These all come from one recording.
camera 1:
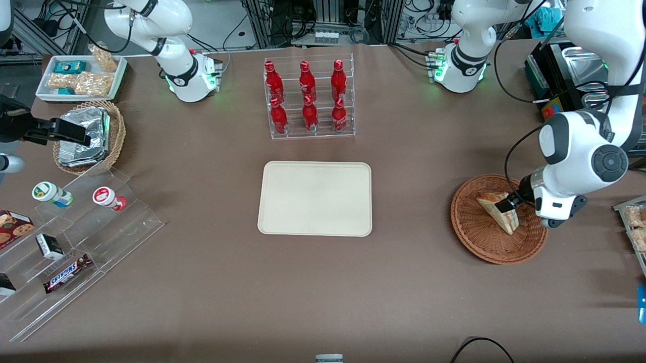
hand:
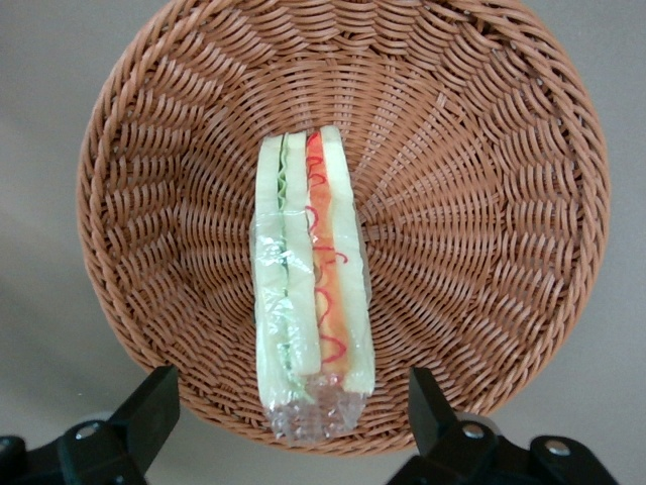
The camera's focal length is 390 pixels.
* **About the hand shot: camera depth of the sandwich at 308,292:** 173 millimeters
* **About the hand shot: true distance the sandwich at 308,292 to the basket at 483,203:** 144 millimeters
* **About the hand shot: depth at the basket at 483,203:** 252 millimeters
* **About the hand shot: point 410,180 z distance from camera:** 252 millimeters
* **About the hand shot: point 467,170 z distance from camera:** 248 millimeters
